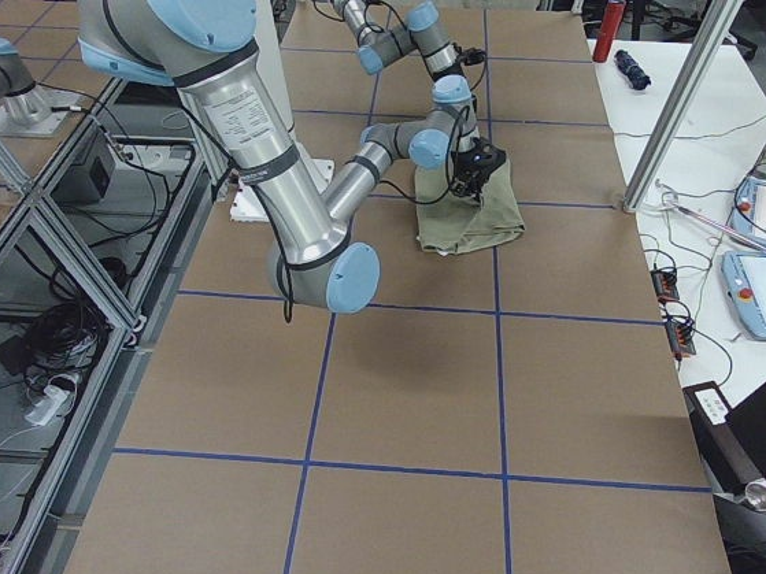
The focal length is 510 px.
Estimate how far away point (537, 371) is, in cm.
114.3
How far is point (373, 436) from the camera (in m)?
1.06
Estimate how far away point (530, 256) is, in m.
1.34
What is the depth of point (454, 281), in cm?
129.5
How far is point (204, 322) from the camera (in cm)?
121.5
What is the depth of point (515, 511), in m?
0.97
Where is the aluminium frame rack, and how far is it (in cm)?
(71, 271), 178.1 cm
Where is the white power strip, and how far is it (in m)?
(52, 399), 1.849 m
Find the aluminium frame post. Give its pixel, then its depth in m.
(714, 22), 1.020 m
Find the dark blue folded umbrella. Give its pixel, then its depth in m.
(637, 77), 1.966 m
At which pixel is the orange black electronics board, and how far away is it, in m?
(665, 280), 1.372 m
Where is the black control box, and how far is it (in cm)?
(87, 181), 242.2 cm
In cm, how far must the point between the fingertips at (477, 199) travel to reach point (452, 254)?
15.4
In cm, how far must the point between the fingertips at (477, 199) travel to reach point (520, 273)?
22.0
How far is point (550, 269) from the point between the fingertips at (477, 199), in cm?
26.2
